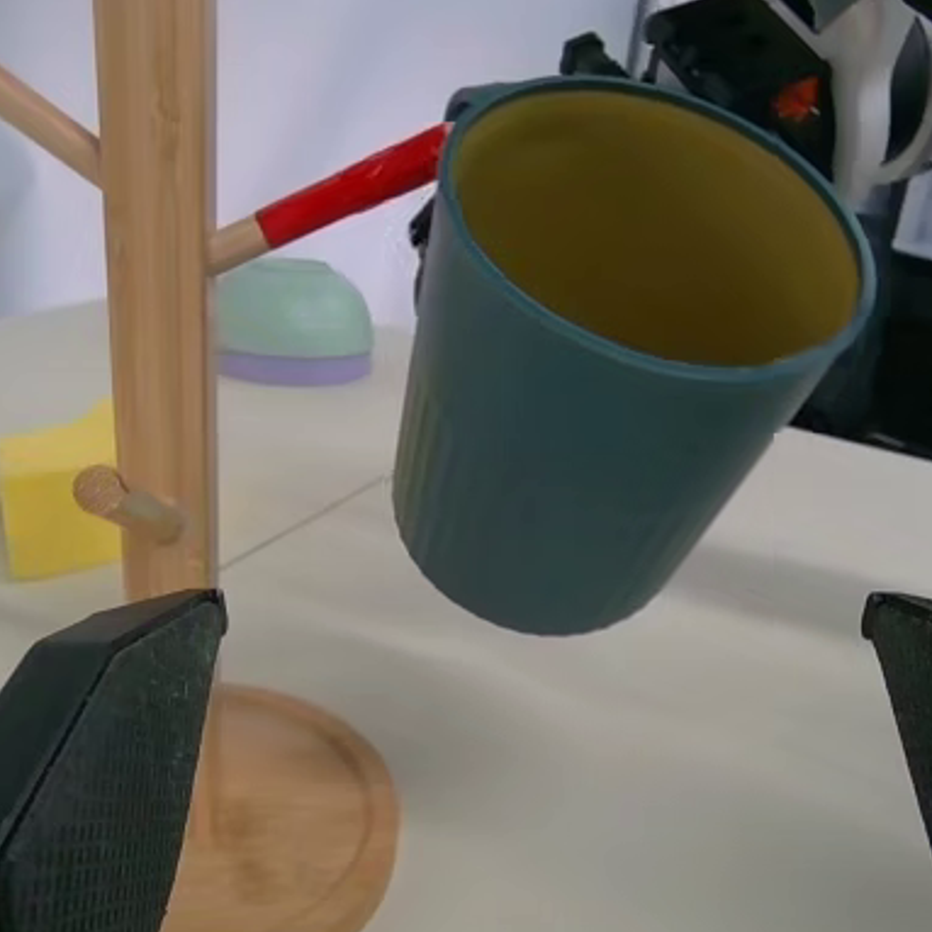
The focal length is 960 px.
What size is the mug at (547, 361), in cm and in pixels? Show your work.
True size ≈ 12.1 cm
Edges: (404, 546), (736, 119)
Apparent size = √((736 - 404)² + (546 - 119)²) = 541 px
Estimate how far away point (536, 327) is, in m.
0.16
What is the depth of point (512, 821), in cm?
30.3
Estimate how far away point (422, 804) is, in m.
0.31
